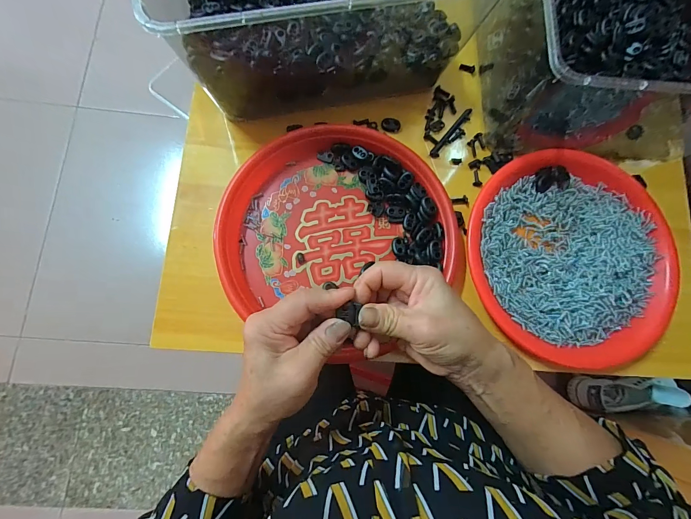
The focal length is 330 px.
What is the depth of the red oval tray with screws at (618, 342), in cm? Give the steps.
Edges: (575, 150), (575, 370)
Physical span ~ 23.5 cm
Apparent span = 370 - 150 = 220 px
Distance from the camera = focal length * physical span / apparent span = 330 * 23.5 / 220 = 35.2 cm
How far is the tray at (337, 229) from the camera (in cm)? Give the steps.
Edges: (213, 235), (462, 235)
Physical span ~ 25.4 cm
Apparent span = 462 - 213 = 249 px
Distance from the camera = focal length * physical span / apparent span = 330 * 25.4 / 249 = 33.7 cm
